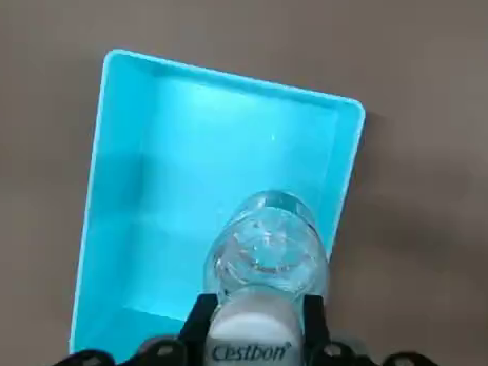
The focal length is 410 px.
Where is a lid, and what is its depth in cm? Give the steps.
Pixel: (254, 341)
Endpoints: (207, 347), (300, 347)
Size in pixels = 300 − 207 = 93 px
True size ≈ 2.8 cm
Depth = focal length × true size / size in pixels = 410 × 2.8 / 93 = 12.3 cm
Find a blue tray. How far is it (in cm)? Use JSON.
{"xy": [191, 139], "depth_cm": 48.0}
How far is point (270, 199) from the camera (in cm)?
20.7
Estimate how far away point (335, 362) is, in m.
0.102
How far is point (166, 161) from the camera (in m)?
0.485
